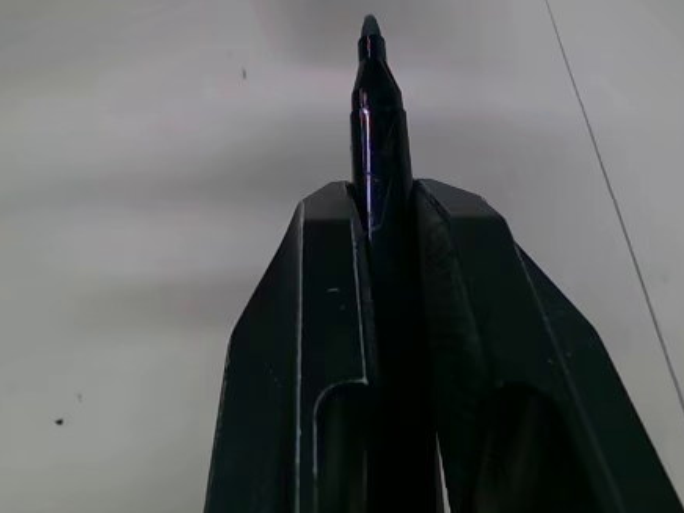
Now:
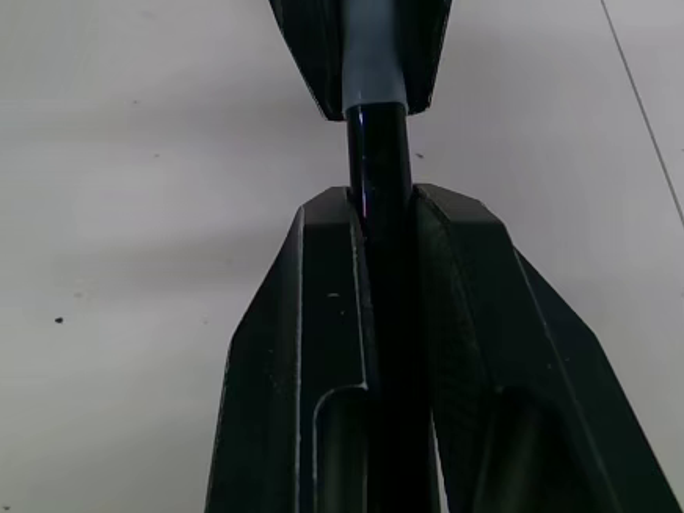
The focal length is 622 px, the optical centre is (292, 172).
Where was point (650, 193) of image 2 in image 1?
[632, 297]
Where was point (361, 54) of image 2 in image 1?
moved
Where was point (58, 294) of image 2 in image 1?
[68, 371]
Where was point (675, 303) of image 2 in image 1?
[655, 407]
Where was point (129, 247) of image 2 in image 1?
[137, 328]
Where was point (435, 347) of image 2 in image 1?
on the gripper
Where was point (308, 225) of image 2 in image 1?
on the gripper
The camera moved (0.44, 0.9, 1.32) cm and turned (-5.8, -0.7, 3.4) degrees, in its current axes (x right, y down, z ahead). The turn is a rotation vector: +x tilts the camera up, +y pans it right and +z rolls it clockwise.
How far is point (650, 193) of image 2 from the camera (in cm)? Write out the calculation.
In image 1: (632, 297)
Lens distortion: small
Without the rotation = (632, 297) rotated by (5.8, 0.7, -3.4) degrees = (642, 213)
Shift in y = 213 - 193 = 20 px
Pixels from centre = 213 - 172 = 41 px
Depth = (focal length * move down - pixels from centre * move ahead) / shift = (622 * 0.9 - 41 * 1.32) / 20 = (559.8 - 54.12) / 20 = 505.68 / 20 = 25.3 cm
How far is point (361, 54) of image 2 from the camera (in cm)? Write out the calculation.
In image 1: it moved, so can't triangulate
Depth ~ 9.4 cm
